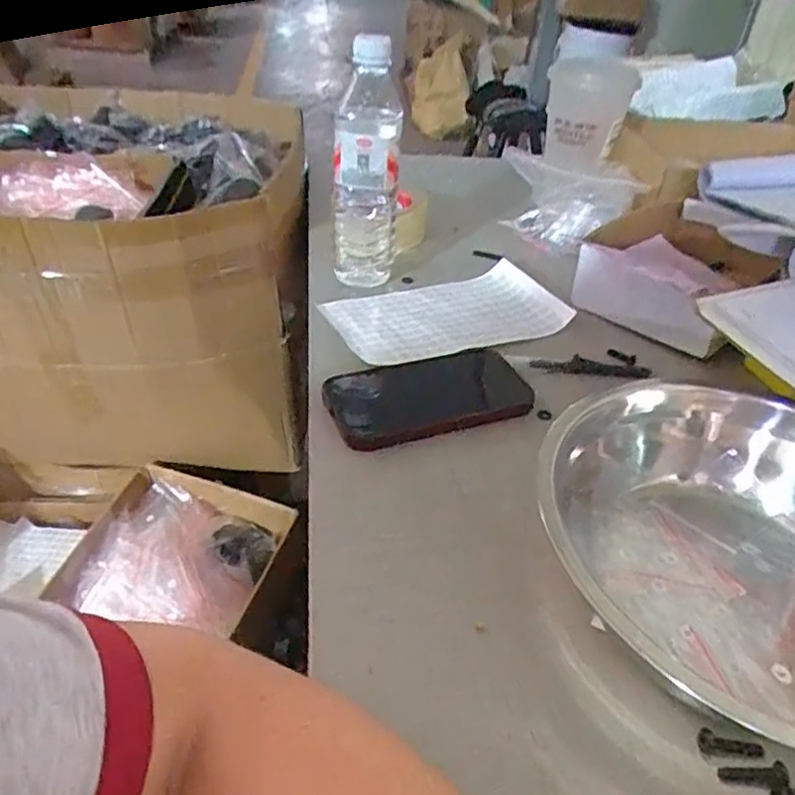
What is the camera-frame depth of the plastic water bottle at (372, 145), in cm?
62.8
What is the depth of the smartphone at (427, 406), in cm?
52.0
